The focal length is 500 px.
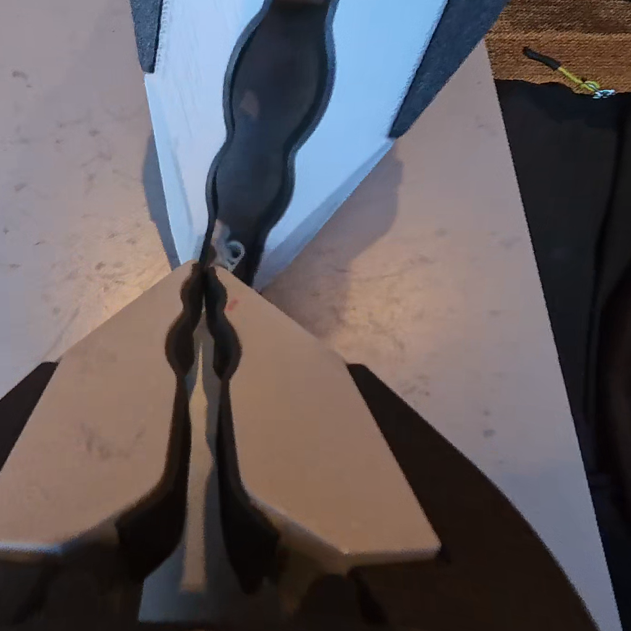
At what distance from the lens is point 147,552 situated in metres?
0.07

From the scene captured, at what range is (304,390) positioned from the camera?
9.1 cm

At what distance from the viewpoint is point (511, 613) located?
0.06 m

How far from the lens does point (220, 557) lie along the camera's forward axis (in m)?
0.15

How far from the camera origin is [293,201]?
0.473ft

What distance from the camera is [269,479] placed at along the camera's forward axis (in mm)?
74
